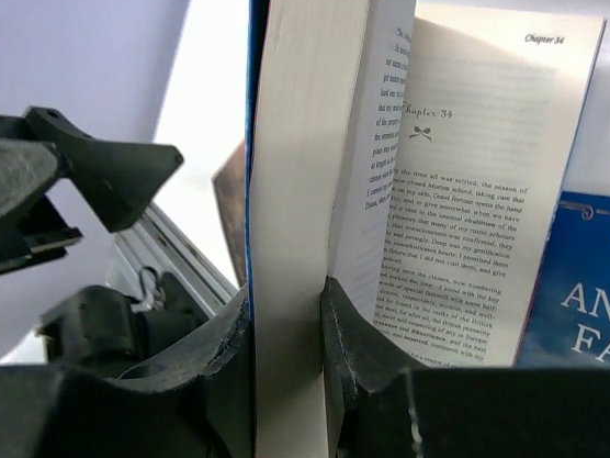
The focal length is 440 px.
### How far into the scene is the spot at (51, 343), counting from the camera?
Looks like 39.8 cm.

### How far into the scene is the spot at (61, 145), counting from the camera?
Looks like 27.8 cm.

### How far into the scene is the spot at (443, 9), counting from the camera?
Looks like 27.2 cm.

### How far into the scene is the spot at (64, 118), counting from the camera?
Looks like 29.7 cm.

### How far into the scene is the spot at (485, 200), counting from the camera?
Looks like 24.6 cm.

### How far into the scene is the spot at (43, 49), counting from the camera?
Looks like 53.2 cm.

